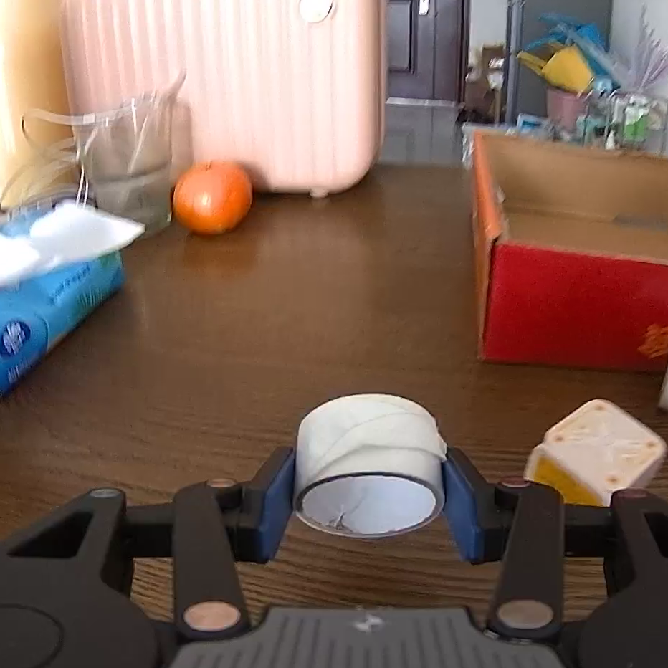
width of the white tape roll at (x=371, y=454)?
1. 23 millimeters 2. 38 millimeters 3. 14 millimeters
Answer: 2.
